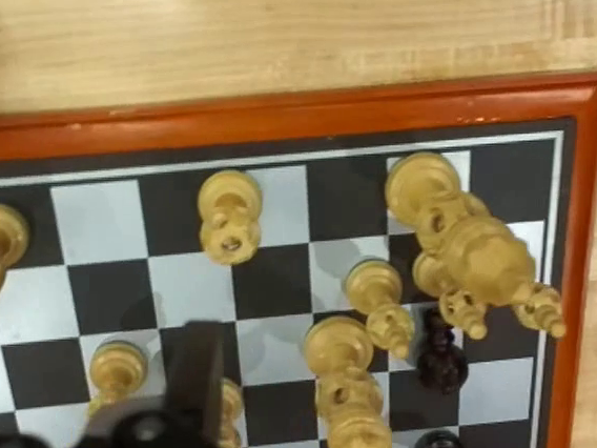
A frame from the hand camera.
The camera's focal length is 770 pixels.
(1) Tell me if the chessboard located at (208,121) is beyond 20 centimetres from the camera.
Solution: yes
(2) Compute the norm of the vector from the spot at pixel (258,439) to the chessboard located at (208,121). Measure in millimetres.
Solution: 176 millimetres
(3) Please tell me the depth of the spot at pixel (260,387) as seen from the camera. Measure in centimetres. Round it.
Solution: 41 centimetres
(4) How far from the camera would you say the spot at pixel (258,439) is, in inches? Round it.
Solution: 16 inches
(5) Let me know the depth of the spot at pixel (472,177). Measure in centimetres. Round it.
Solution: 38 centimetres
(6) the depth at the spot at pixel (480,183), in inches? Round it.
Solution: 15 inches
